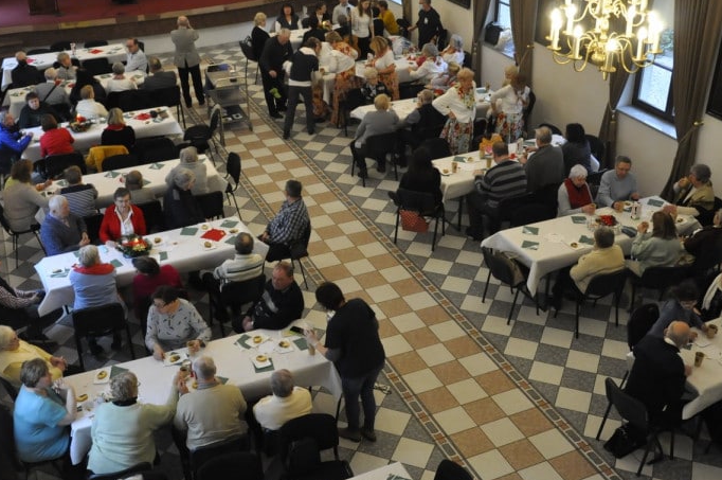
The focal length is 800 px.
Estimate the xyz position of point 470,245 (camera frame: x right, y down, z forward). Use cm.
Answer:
(146, 7, 1072)

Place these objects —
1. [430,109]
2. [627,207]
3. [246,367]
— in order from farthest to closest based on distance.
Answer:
[430,109] → [627,207] → [246,367]

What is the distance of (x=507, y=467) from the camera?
7.28 metres

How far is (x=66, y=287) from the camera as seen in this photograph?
8284 mm

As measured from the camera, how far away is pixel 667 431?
7.63m

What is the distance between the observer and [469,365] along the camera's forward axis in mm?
8549

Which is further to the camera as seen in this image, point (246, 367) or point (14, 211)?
point (14, 211)

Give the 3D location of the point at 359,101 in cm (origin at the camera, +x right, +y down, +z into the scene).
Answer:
(-3, -236, 1360)

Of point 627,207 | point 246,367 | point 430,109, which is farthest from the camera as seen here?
point 430,109

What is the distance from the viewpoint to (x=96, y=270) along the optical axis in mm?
7991

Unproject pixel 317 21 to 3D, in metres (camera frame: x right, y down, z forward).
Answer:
(-0.86, -4.24, 15.49)

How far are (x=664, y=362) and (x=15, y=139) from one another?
29.3 ft

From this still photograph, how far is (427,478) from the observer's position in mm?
7138

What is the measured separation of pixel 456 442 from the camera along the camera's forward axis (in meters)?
7.54

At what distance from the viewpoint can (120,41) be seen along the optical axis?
18111mm

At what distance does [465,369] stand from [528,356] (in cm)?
73

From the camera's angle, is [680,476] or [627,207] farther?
[627,207]

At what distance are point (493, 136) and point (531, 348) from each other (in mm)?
3786

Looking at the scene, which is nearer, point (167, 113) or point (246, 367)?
point (246, 367)

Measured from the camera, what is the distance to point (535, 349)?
345 inches

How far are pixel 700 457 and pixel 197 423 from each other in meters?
4.52

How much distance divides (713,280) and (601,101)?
166 inches

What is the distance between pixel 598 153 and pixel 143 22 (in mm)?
11692
